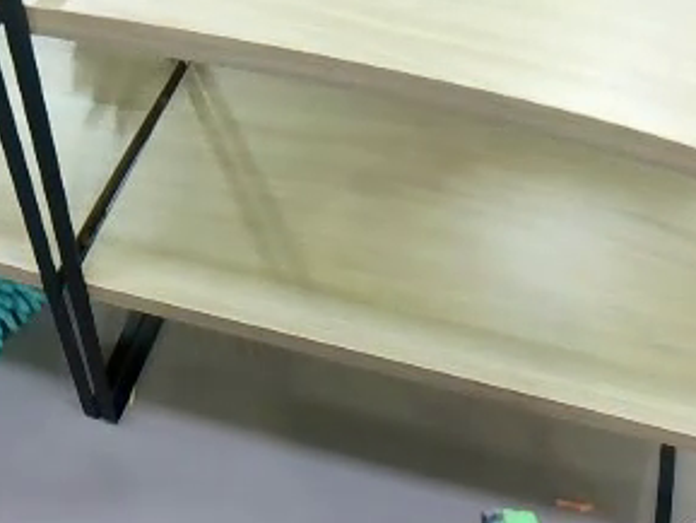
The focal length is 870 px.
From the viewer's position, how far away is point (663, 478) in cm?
59.5

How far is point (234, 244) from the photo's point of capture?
480 mm

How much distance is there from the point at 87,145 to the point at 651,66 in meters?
0.344

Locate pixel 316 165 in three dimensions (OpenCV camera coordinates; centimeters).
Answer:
(-1.8, -5.8, 52.4)

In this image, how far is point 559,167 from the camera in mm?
543

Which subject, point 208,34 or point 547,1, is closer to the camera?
point 208,34

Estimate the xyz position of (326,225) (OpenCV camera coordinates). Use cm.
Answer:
(-1.2, -2.1, 49.6)

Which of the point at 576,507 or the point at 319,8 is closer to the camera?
the point at 319,8

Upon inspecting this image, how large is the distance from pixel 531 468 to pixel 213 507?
22.1cm

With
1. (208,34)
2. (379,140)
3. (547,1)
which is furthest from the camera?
(379,140)

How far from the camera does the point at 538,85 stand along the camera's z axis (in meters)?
0.309

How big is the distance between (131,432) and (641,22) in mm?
418

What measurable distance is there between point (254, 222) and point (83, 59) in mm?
195

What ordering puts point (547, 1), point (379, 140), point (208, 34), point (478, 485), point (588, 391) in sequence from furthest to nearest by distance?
point (478, 485) → point (379, 140) → point (588, 391) → point (547, 1) → point (208, 34)

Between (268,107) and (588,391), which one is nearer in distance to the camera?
(588,391)

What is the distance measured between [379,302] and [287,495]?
6.81 inches

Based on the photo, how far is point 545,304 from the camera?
1.560ft

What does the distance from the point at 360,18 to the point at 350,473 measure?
345mm

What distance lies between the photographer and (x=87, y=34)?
0.319 meters

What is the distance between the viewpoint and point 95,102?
548 millimetres

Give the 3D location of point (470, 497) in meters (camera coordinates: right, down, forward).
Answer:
(0.086, 0.158, 0.574)

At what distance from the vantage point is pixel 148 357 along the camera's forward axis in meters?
0.616

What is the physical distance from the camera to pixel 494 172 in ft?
1.753
